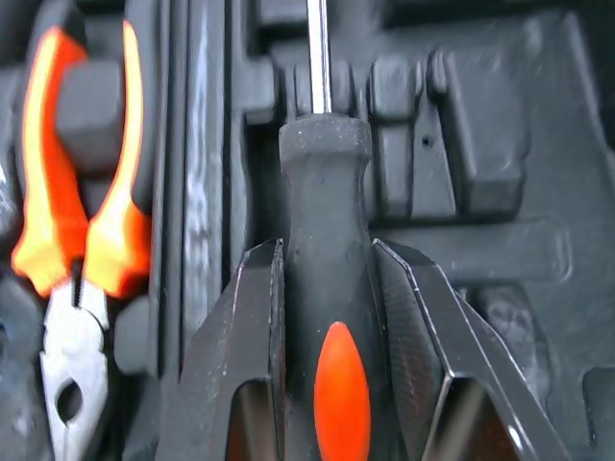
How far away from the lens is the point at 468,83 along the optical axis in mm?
113

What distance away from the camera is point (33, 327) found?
0.376ft

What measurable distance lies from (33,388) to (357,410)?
0.099 meters

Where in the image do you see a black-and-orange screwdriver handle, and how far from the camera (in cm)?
[322,318], 7.8 cm

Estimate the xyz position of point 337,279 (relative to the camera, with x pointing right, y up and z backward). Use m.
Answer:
(0.006, -0.011, -0.080)

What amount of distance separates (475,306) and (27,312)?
136 mm

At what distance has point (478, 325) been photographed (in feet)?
0.210

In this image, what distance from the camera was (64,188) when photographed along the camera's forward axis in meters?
0.123

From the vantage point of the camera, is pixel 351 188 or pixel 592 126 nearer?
pixel 351 188

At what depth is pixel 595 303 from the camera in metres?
0.115

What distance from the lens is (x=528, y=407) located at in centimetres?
5.3

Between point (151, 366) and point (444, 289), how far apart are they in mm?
81

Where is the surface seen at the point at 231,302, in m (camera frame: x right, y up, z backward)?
(-0.014, -0.013, -0.069)

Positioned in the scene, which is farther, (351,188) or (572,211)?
(572,211)

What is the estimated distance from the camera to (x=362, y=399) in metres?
0.073

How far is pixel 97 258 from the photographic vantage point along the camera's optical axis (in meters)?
0.114

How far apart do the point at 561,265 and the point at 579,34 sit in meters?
0.081

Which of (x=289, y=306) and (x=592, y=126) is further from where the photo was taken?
(x=592, y=126)
